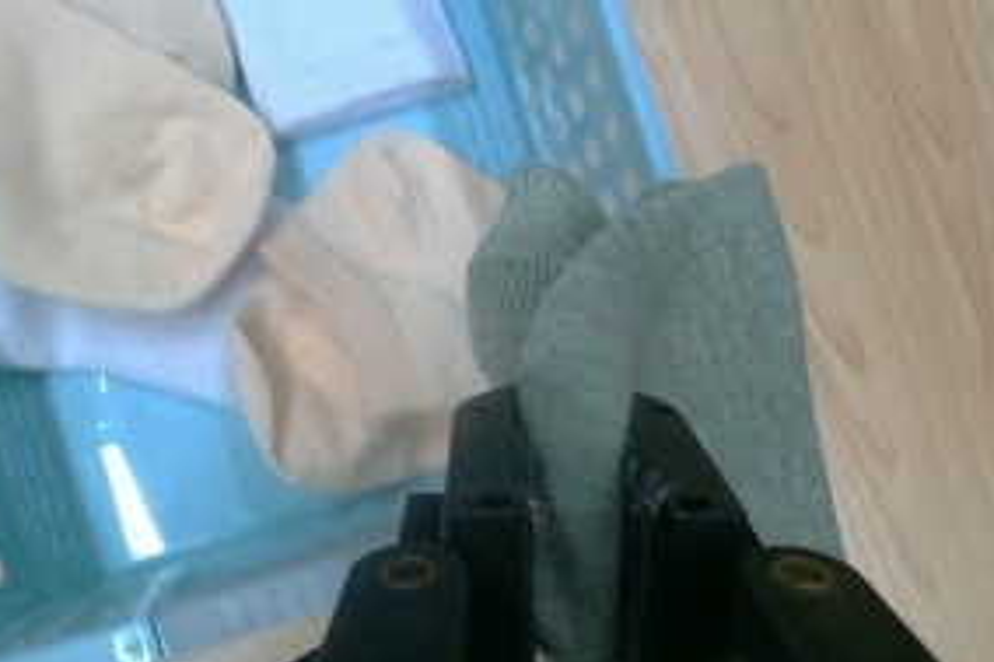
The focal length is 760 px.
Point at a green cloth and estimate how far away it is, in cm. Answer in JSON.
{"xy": [603, 299], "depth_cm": 8.8}
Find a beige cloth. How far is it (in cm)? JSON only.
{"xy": [358, 373], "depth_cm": 23.2}
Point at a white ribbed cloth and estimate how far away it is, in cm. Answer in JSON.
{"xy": [344, 61], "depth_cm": 24.7}
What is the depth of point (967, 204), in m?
0.288
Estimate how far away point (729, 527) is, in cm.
7.2
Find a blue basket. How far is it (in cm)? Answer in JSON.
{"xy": [26, 544], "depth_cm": 23.2}
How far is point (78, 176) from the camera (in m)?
0.224
